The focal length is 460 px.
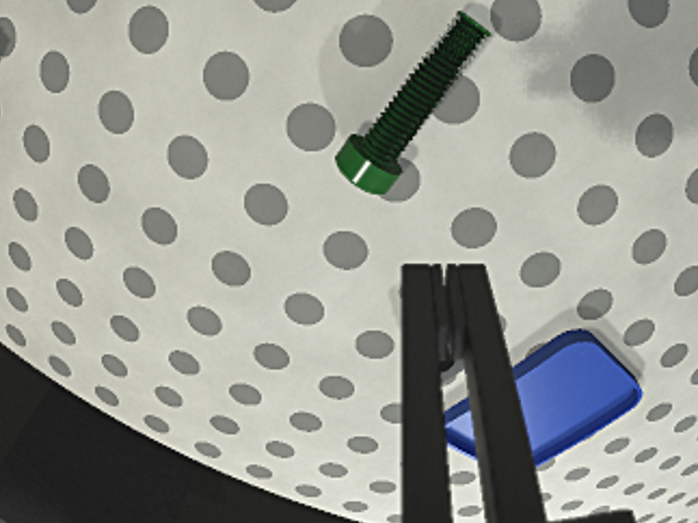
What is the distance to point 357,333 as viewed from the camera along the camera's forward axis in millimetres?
295

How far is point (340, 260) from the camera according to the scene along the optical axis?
26.6cm

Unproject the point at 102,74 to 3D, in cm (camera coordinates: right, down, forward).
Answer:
(-14.2, -9.9, 21.9)

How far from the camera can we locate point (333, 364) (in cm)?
31.2

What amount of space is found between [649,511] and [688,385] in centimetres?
26.1

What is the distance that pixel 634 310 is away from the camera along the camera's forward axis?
268 mm

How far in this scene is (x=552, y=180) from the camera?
8.91 inches

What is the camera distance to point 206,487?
72.45 inches

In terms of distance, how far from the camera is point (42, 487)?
107.8cm

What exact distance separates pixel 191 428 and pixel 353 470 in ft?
0.480

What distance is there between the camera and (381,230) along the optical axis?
0.830ft

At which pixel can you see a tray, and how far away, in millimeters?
(560, 396), 311 millimeters

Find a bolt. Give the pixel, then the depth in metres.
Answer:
[409,111], 0.194 metres

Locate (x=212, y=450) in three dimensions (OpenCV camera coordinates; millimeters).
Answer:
(-128, 175, 393)
